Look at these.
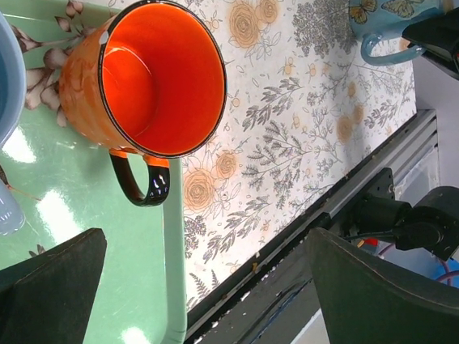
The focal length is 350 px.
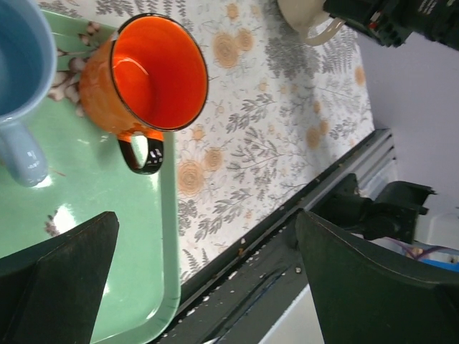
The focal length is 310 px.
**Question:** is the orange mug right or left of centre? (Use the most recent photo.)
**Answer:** Left

